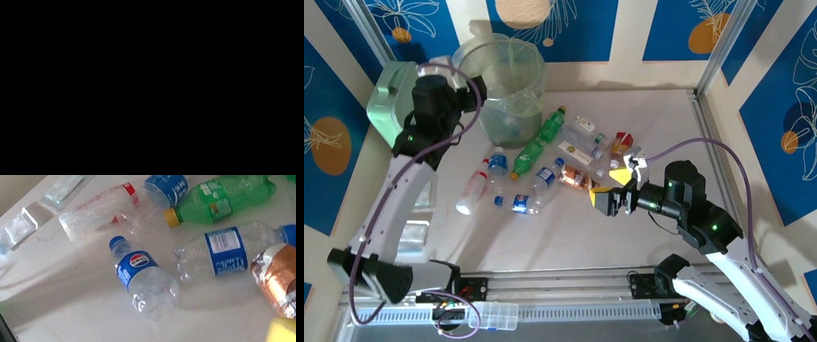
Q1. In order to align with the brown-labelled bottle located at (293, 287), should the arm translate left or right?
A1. right

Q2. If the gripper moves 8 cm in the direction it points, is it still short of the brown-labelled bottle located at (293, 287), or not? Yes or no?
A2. Yes.

